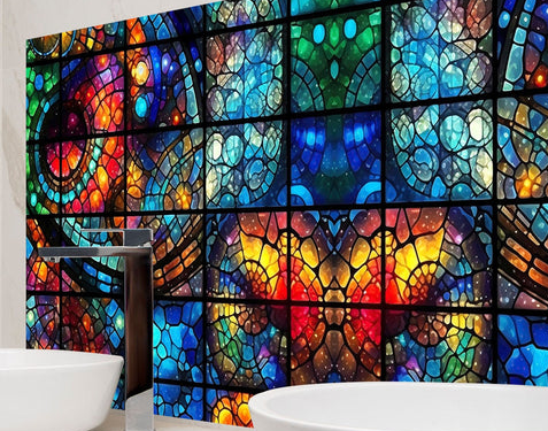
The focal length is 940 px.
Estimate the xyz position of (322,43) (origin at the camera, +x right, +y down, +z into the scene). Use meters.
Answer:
(0.08, -0.29, 1.62)

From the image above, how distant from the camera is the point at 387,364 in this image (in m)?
1.51

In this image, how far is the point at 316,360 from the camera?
5.26ft

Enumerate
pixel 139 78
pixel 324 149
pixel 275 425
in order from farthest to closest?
pixel 139 78, pixel 324 149, pixel 275 425

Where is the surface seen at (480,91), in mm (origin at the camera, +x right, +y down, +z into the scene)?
(313, -187, 1426)

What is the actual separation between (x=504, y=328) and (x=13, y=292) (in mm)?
1224

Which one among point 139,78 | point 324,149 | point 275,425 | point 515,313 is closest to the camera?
point 275,425

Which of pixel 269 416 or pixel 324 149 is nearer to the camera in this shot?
pixel 269 416

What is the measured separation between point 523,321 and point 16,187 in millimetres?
1268

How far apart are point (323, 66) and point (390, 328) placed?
1.52 ft

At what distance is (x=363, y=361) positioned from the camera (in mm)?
1542

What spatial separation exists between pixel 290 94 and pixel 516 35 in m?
0.43

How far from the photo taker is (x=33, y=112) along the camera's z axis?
7.07 feet

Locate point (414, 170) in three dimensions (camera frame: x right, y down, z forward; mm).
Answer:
(223, -71, 1497)

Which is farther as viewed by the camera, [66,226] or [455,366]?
[66,226]

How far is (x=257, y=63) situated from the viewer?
1.72 m

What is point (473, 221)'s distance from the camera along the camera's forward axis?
1422 mm

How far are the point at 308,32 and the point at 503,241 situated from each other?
520 mm

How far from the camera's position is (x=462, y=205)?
4.71 feet

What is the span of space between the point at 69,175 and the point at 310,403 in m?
1.03

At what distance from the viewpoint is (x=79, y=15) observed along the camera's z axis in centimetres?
204

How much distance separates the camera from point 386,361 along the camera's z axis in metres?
1.51

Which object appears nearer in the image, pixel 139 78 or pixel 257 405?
pixel 257 405
